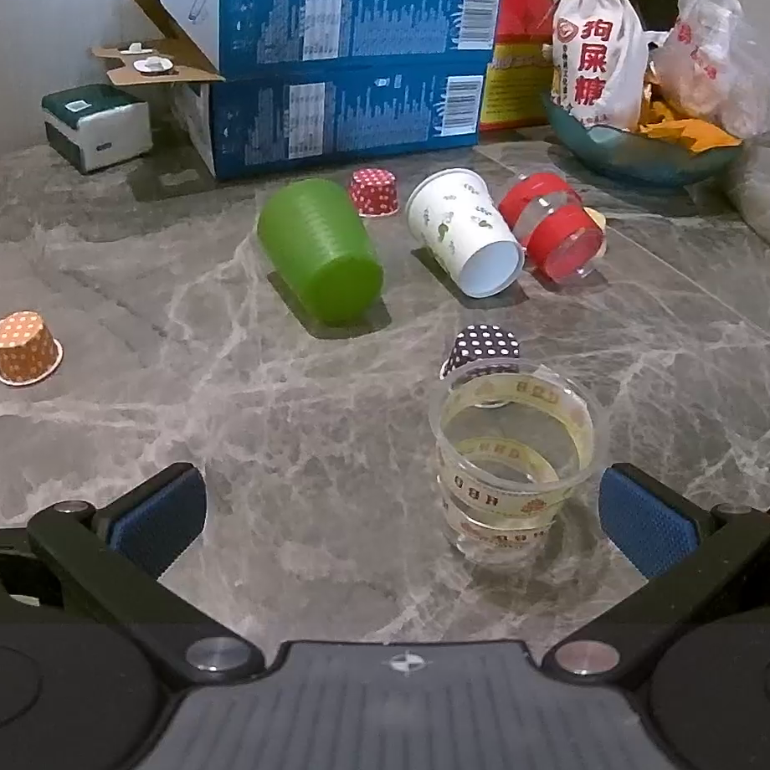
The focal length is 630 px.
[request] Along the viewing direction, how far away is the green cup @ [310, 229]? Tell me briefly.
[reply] About 39.5cm.
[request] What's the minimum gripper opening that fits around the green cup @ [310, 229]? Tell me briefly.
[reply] Somewhere near 6.3cm.
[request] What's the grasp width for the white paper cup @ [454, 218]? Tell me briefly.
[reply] Somewhere near 5.5cm.
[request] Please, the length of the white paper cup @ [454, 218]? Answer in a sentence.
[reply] I'd guess 10.0cm.
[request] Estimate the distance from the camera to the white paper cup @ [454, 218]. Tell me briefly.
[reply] Around 43.4cm.
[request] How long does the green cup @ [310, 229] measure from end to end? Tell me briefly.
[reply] close to 10.3cm
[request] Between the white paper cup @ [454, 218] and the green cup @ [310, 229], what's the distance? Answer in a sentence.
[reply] It comes to 10.4cm.
